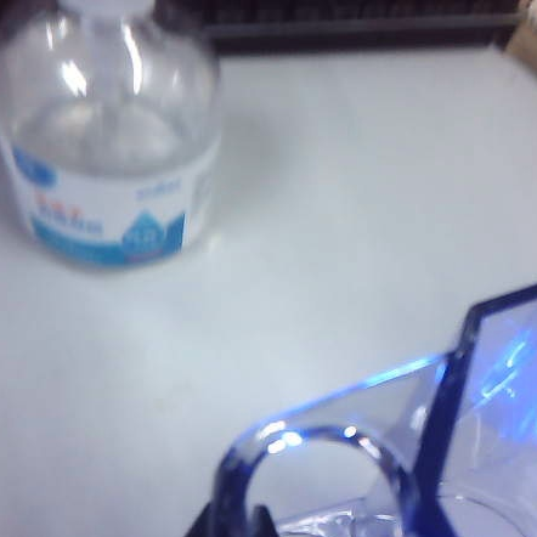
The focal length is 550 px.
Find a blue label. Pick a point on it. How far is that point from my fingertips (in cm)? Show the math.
Where the fingertips would meet: pixel (235, 514), depth ≈ 9.5 cm
Blue label: pixel (40, 175), depth ≈ 19.6 cm
Ahead = object depth - fingertip depth = 19.6 - 9.5 = 10.1 cm
Right of the fingertips ≈ -7.9 cm
Down from the fingertips ≈ -8.0 cm
Straight-line distance = √(ahead² + right² + down²) = √(10.1² + (-7.9)² + (-8.0)²) = 15.1 cm
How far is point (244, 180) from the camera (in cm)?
29.0
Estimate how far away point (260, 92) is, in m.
0.327
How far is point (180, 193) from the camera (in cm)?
21.6
